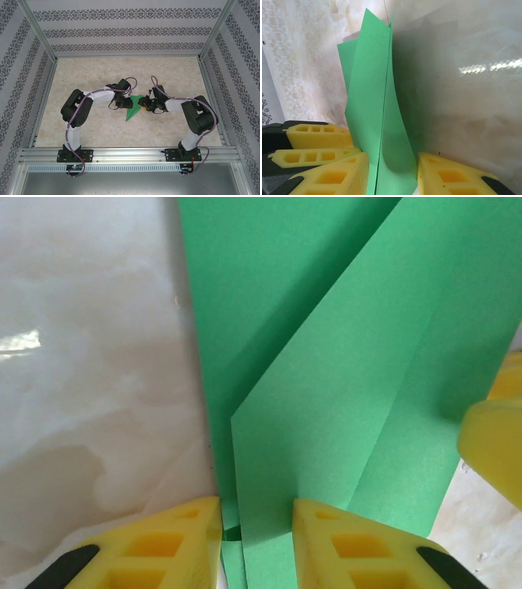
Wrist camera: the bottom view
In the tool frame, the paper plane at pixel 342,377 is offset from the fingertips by 2.5cm right, 3.4cm up and 2.1cm forward.
